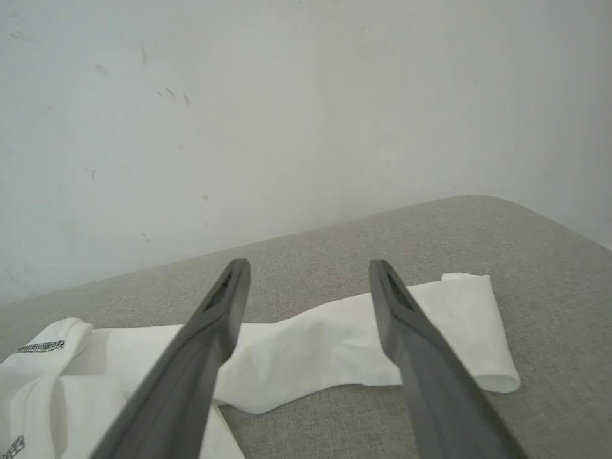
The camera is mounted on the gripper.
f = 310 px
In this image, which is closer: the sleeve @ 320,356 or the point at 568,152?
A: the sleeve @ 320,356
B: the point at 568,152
A
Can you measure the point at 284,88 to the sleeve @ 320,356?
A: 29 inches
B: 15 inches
B
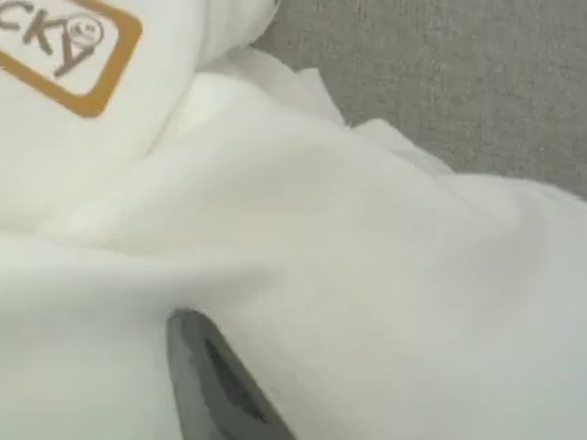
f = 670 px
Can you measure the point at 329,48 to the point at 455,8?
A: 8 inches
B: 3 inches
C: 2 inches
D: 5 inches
C
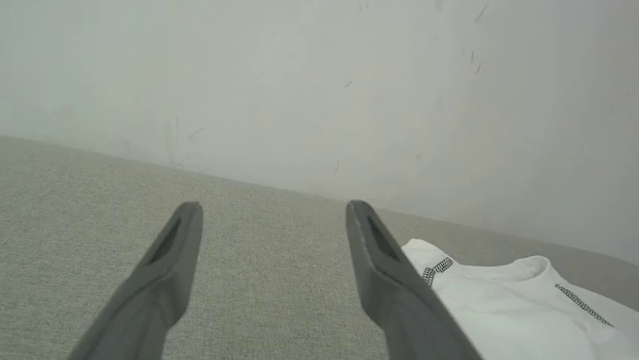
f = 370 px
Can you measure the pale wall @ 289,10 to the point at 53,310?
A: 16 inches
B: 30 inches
A
